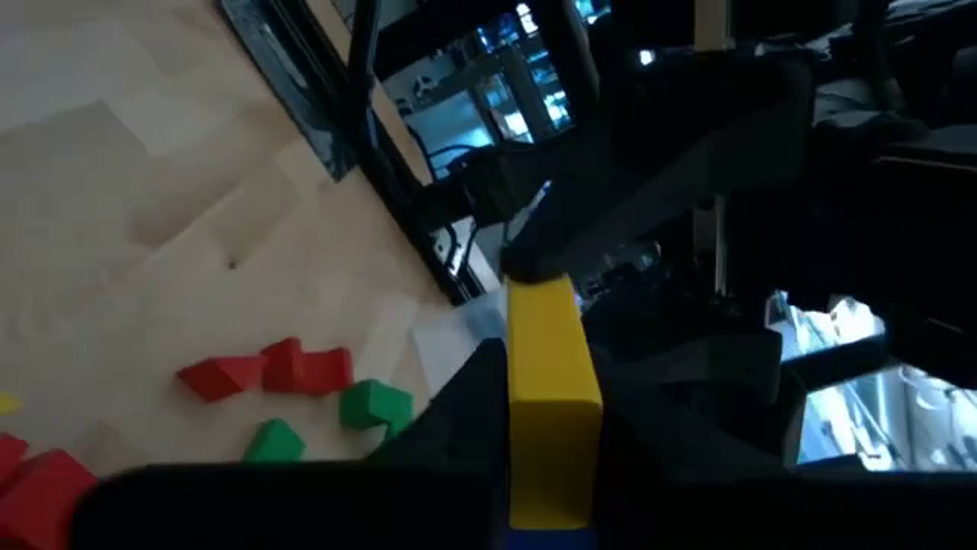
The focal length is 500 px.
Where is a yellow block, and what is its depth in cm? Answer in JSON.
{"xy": [554, 391], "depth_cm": 7.9}
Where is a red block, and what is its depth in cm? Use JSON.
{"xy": [219, 376], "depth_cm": 28.5}
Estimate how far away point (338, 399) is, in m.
0.403
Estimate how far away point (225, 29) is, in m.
0.428
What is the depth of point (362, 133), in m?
0.549
